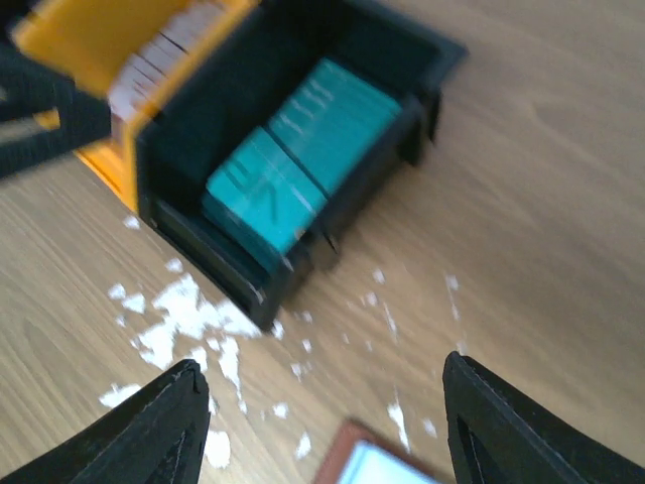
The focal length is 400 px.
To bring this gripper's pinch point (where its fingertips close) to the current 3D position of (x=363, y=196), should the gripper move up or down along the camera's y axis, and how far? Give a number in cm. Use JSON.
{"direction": "up", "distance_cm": 6.2}

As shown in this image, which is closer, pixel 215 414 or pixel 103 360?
pixel 215 414

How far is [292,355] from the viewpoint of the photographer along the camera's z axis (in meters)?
0.250

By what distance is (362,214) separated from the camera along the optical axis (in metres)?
0.264

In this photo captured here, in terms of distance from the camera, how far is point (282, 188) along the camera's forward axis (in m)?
0.259

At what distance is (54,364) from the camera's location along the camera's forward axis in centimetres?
27.7

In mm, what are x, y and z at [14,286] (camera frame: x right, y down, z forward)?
(-237, 33, 298)

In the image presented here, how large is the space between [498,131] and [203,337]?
240 mm

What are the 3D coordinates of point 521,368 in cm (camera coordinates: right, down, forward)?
(11.4, 7.2, 22.6)

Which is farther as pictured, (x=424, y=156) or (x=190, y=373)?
(x=424, y=156)

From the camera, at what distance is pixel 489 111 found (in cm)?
26.6

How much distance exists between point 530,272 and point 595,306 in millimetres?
39

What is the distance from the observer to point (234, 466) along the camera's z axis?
240 millimetres

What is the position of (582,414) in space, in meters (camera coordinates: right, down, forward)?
(0.142, 0.094, 0.215)

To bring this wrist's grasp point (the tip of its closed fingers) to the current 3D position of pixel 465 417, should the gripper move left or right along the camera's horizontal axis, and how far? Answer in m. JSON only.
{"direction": "right", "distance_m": 0.030}

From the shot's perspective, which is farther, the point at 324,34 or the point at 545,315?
the point at 324,34

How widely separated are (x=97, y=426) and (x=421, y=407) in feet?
0.666

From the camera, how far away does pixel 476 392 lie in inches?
3.12

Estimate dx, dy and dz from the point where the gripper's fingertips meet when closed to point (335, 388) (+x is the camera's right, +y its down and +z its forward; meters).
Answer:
(0.006, 0.056, 0.145)

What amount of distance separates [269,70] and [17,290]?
0.251 meters

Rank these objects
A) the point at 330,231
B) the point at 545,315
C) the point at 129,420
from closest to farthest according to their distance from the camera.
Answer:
1. the point at 129,420
2. the point at 330,231
3. the point at 545,315

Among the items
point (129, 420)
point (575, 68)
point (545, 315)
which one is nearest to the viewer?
point (129, 420)

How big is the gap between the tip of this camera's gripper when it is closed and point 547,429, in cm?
4.9

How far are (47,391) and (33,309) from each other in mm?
62

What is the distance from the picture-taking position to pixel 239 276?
0.728 ft

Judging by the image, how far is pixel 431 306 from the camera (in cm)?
24.2

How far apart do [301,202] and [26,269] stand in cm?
22.4
